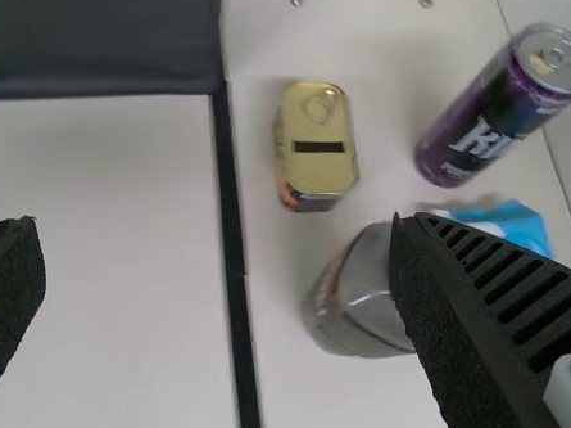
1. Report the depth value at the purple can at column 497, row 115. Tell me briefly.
Roughly 35.8 centimetres.
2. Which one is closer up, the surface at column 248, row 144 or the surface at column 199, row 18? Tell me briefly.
The surface at column 199, row 18 is closer to the camera.
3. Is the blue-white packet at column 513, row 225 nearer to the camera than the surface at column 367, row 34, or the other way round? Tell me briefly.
The blue-white packet at column 513, row 225 sits closer.
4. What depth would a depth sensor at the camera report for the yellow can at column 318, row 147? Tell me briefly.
Roughly 39.8 centimetres from the viewpoint.
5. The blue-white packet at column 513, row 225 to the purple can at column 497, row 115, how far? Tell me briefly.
It comes to 9.7 centimetres.
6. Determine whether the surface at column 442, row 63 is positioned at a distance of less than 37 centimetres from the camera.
No
